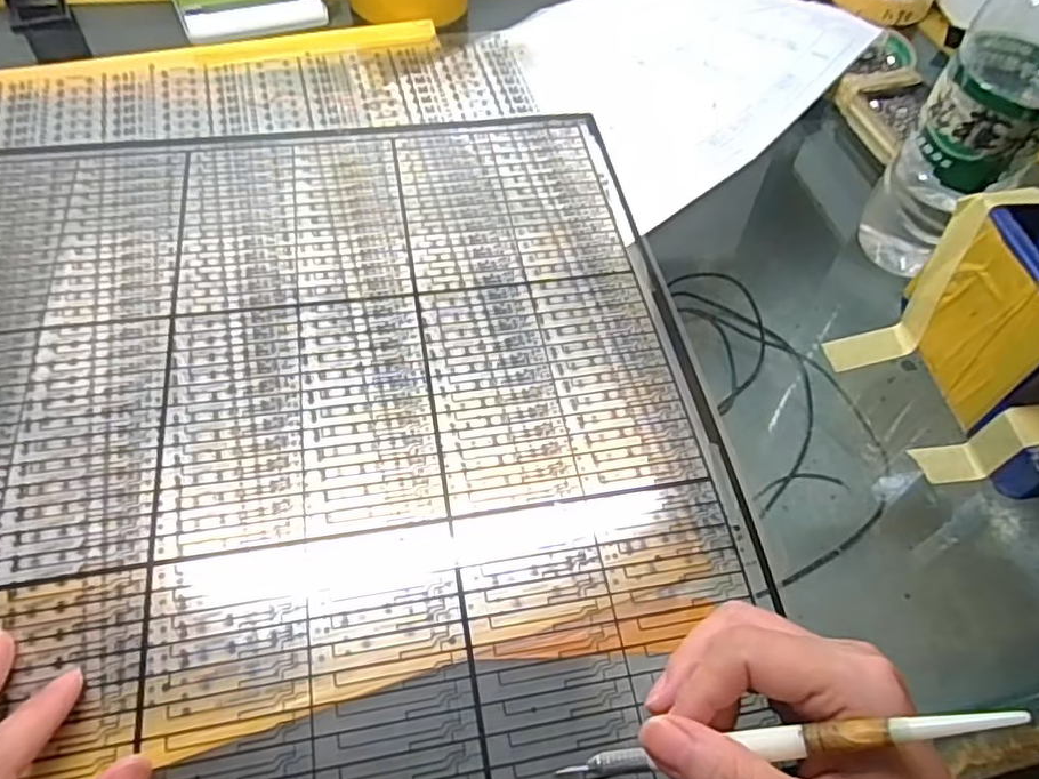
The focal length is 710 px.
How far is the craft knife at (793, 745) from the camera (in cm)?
23.1
